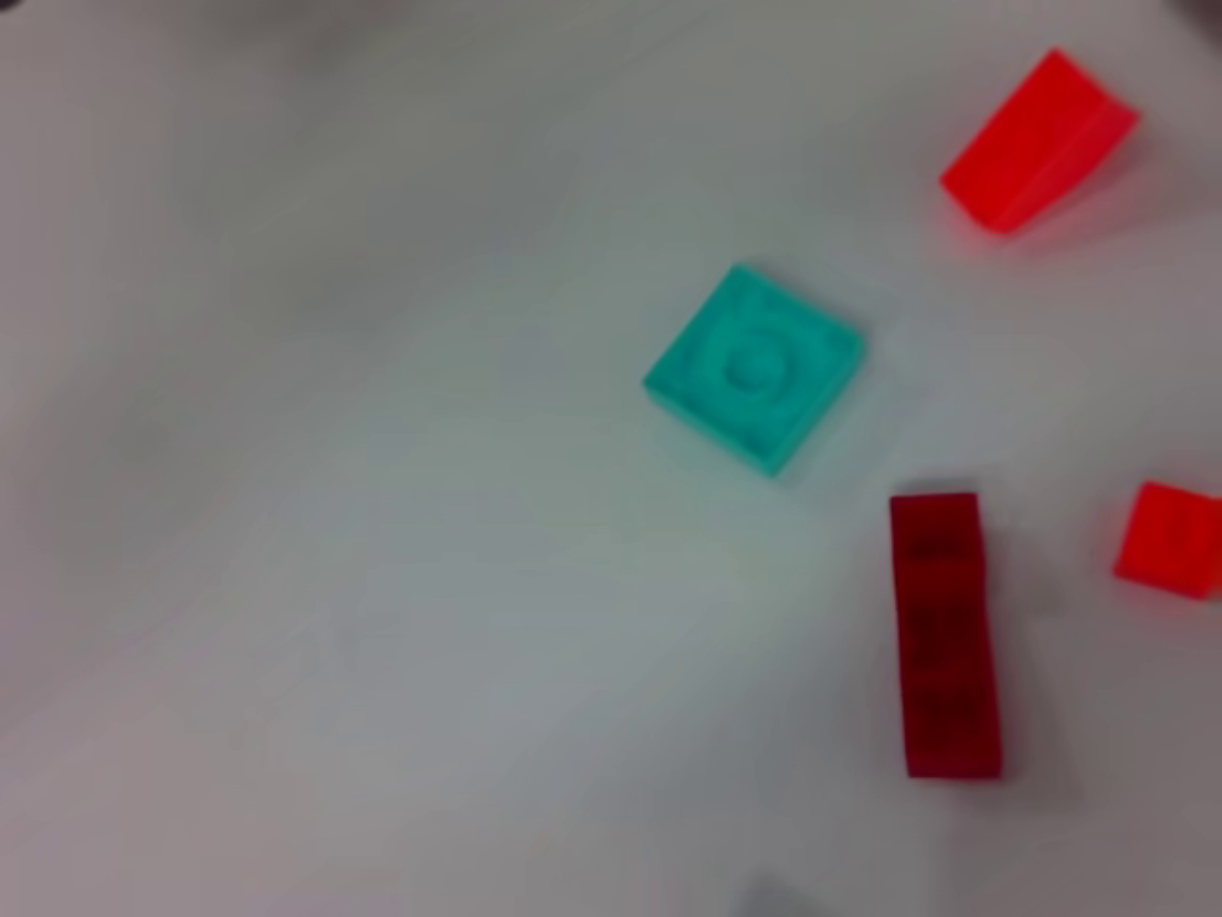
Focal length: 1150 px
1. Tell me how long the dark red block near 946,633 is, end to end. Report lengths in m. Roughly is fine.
0.05 m, roughly.
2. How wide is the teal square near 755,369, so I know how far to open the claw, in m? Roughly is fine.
It measures about 0.03 m.
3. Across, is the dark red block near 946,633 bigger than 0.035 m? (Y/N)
N.
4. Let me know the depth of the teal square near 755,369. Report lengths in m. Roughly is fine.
The depth is 0.23 m.
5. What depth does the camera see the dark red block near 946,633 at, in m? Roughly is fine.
About 0.21 m from the camera.
